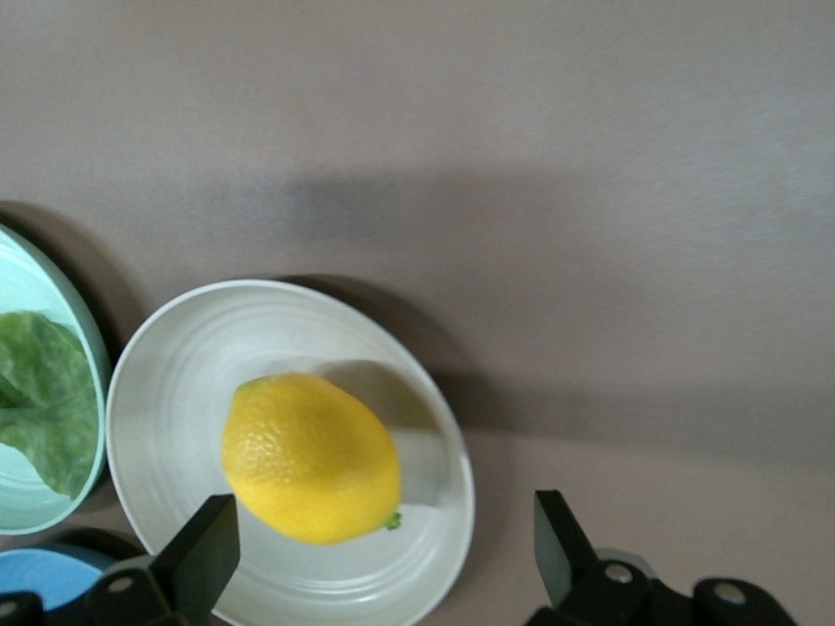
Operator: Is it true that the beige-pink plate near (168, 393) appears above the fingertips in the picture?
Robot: Yes.
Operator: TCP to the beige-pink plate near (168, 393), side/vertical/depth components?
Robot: 12.1 centimeters to the left; 0.7 centimeters up; 10.4 centimeters forward.
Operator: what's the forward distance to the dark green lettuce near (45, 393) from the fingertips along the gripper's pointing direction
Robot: ~14.3 centimeters.
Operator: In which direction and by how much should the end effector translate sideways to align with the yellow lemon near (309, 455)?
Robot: 3.2 centimeters to the left.
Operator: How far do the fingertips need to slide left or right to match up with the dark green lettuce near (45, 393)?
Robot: 21.7 centimeters to the left.
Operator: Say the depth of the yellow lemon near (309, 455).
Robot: ~19.4 centimeters.
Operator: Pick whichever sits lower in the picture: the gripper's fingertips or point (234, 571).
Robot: Point (234, 571).
